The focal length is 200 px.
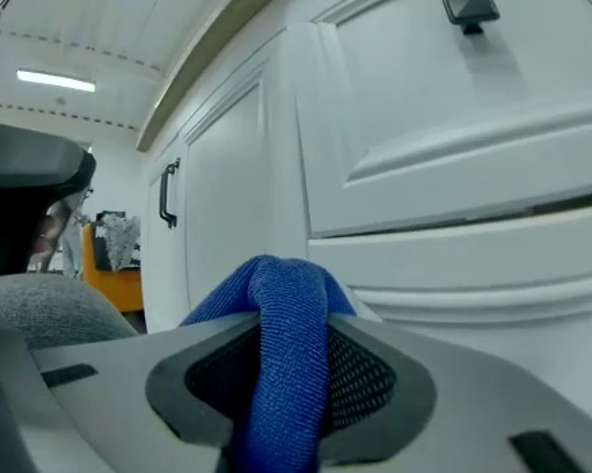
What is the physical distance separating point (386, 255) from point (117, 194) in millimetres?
4510

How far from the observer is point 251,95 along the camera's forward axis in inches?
7.86

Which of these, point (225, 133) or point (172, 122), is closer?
point (225, 133)

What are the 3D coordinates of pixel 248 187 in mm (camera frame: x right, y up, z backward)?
(-48, 48, -198)

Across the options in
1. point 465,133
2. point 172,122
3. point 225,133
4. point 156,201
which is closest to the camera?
point 465,133

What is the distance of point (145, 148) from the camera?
539 millimetres

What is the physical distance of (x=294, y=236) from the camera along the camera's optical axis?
6.10 inches

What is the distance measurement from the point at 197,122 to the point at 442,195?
353 mm

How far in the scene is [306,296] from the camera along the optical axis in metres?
0.10

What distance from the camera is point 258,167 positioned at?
0.19m

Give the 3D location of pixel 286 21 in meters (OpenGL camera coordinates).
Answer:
(-0.011, 0.238, -0.155)

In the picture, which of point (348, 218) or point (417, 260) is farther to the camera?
point (348, 218)

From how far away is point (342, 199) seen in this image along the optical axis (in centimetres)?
12.6

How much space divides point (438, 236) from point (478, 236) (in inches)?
0.80

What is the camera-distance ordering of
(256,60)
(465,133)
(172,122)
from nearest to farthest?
(465,133), (256,60), (172,122)

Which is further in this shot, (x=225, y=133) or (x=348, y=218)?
(x=225, y=133)

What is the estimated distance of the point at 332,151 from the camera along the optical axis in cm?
12.9

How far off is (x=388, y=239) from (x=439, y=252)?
2.8 centimetres

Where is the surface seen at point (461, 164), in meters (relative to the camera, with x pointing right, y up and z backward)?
(0.083, 0.034, -0.082)

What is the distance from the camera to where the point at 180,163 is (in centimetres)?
32.7

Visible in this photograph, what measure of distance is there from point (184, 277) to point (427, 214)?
0.34 m

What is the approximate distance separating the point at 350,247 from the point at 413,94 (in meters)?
0.10

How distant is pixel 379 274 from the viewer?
114 mm
